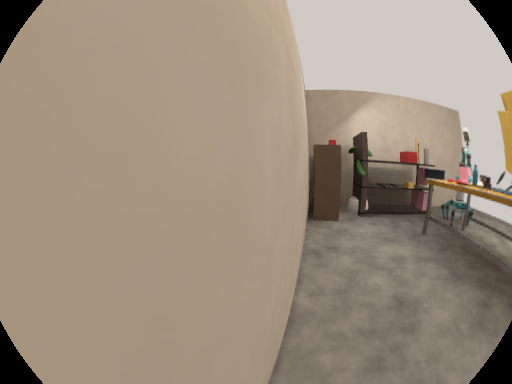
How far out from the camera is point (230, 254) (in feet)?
0.428

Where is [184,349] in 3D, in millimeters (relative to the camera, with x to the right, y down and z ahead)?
(-43, 95, 66)

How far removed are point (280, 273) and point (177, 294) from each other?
0.354 m

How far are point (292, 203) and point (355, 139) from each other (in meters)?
3.088

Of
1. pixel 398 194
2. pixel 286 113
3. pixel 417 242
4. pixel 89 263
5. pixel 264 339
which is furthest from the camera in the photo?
pixel 398 194

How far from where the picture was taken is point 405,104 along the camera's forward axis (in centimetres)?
256.6

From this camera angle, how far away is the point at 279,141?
312 mm

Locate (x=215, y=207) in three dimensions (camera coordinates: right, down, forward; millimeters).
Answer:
(-26, 10, 110)

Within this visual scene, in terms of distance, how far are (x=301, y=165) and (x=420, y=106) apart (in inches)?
172.68

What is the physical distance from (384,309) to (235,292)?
1.214 meters

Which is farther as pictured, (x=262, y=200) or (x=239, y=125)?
(x=262, y=200)

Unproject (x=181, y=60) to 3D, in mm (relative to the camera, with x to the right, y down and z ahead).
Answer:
(-39, -68, 66)

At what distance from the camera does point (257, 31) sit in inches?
6.90

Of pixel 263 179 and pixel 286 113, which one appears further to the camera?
pixel 286 113

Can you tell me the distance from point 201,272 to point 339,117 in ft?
13.044

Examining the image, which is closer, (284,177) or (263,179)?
(263,179)

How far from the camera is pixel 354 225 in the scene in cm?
223.8

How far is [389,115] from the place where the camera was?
2.784 metres

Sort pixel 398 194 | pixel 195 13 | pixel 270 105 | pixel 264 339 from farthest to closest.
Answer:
pixel 398 194 > pixel 264 339 > pixel 270 105 > pixel 195 13

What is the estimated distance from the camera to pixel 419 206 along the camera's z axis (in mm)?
2251

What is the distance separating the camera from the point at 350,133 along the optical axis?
10.445 ft

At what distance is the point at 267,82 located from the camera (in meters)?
0.227

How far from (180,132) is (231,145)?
0.186ft
